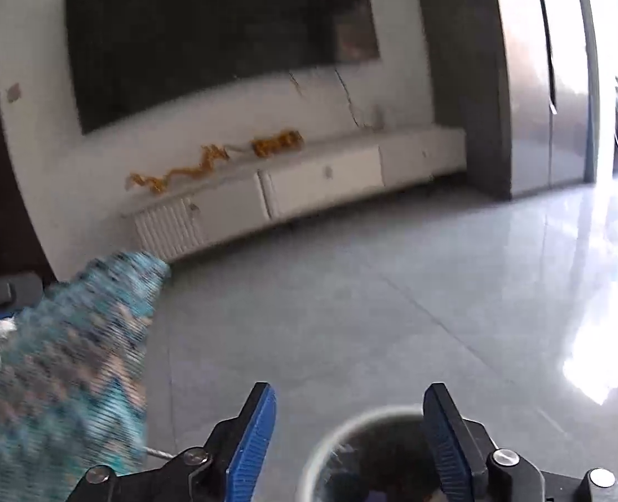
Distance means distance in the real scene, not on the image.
(1) Give me the direct distance from the spot at (x=162, y=272) to the spot at (x=236, y=188).
Solution: Just about 40.4 inches.
(2) What's the distance to the spot at (x=88, y=414) from the camera position?
Solution: The depth is 8.9 inches.
(3) How far away from the viewer does the spot at (x=274, y=97) sit?
Solution: Its depth is about 66.0 inches.
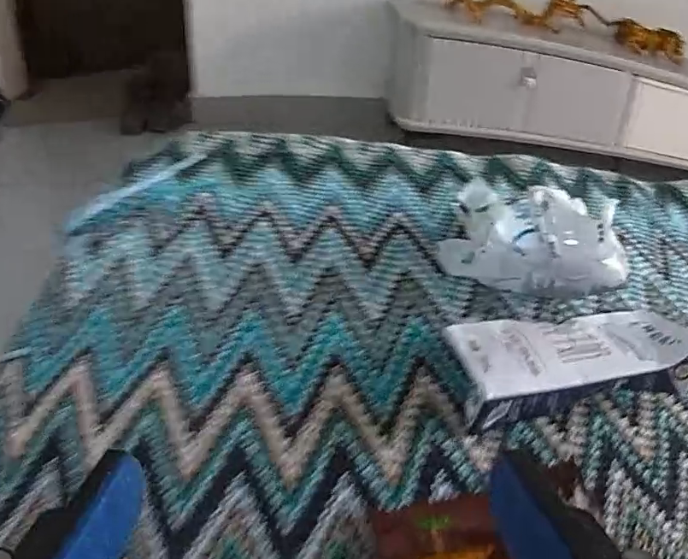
(4) Give me the direct distance from the spot at (x=547, y=76) to the spot at (x=658, y=129).
Solution: Just about 16.7 inches.
(5) What's the distance to the spot at (x=332, y=129) from the camera position?
Solution: The depth is 58.8 inches.
(6) How far away from the viewer does the spot at (x=624, y=150) sit?
Solution: Its depth is about 54.6 inches.
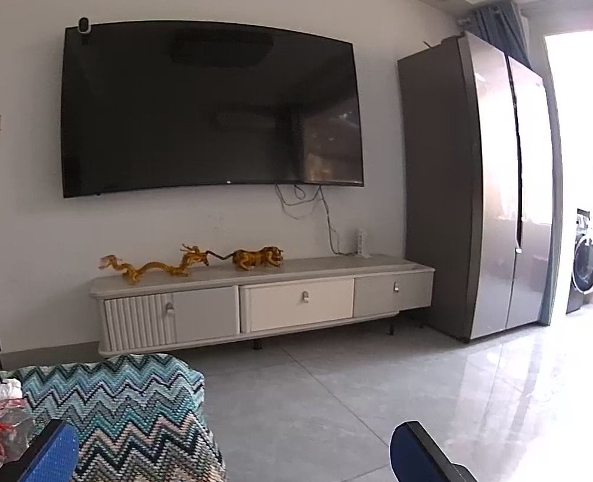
(7) Give me the direct distance from the spot at (x=338, y=368) to the spot at (x=235, y=382).
Solution: Just about 19.0 inches.
(8) What's the distance to the spot at (x=250, y=27) from the camera position?
Solution: The depth is 69.7 inches.
(9) How far away from the viewer does the spot at (x=250, y=467) sit?
Solution: Its depth is about 36.4 inches.
